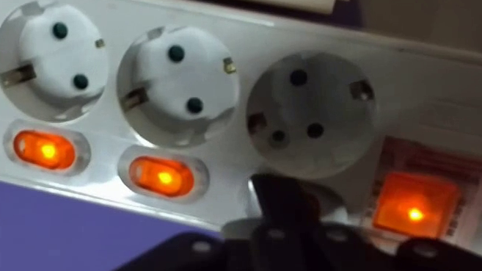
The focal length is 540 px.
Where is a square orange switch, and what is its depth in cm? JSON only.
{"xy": [420, 196], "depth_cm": 16.9}
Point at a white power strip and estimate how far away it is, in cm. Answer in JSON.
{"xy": [117, 67], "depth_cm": 17.0}
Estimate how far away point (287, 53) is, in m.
0.16
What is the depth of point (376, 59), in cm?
15.8
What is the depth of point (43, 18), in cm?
18.5
